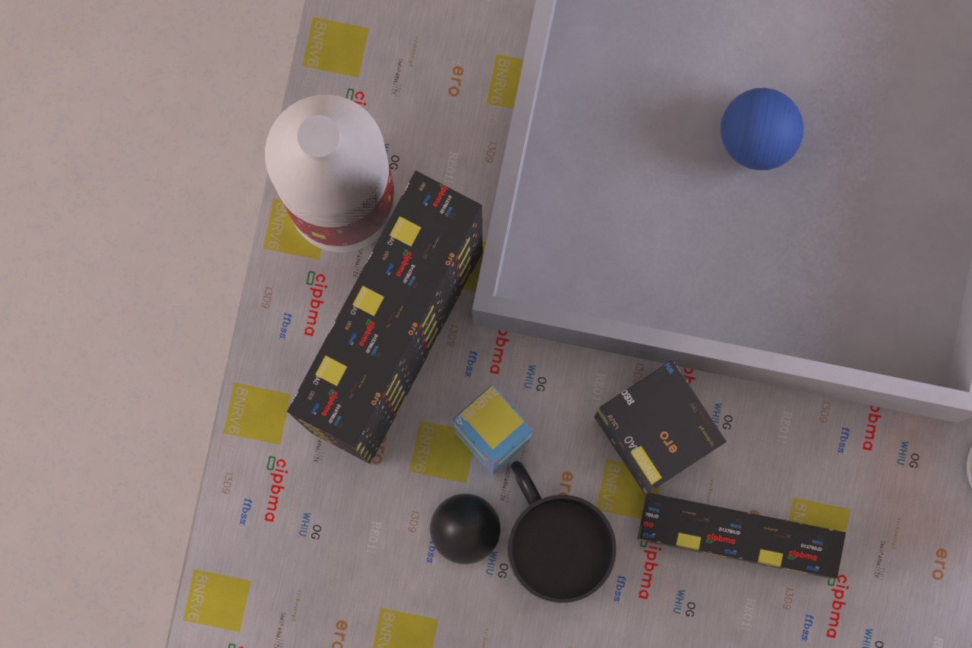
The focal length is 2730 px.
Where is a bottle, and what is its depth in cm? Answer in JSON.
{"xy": [331, 172], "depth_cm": 195.1}
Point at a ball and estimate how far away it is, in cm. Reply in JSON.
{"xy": [762, 129], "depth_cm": 216.2}
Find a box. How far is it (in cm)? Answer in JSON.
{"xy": [492, 429], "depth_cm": 202.0}
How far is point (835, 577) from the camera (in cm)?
215.0
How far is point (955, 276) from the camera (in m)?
2.217
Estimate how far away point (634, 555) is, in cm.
219.8
